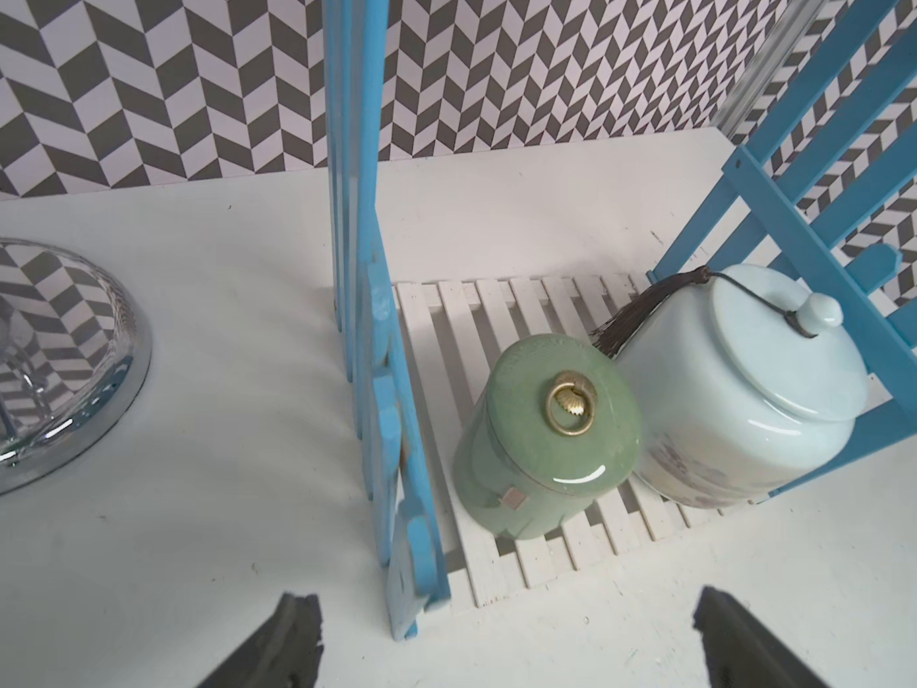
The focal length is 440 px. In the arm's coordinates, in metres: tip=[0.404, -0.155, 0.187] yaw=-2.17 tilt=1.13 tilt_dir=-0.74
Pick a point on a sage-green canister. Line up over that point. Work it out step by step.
Sage-green canister: at (549, 451)
Going straight down, the gripper lands at: (397, 663)
Error right in the picture: about 0.049 m
Error up in the picture: about 0.070 m
Picture right, in the arm's axes = (cos(yaw), sin(yaw)) = (cos(-2.17), sin(-2.17)) = (-0.564, -0.826)
Picture up, in the arm's axes = (-sin(yaw), cos(yaw)) = (0.826, -0.564)
Move = error right * picture right + error up * picture up = 0.049 * (-0.564, -0.826) + 0.070 * (0.826, -0.564) = (0.030, -0.080) m
Goal = tip + move = (0.404, -0.155) + (0.030, -0.080) = (0.434, -0.235) m
Distance to move = sqrt(0.030^2 + (-0.080)^2) = 0.085 m
Lined up before moving (within 0.02 m)? 0.085 >= 0.02, so no
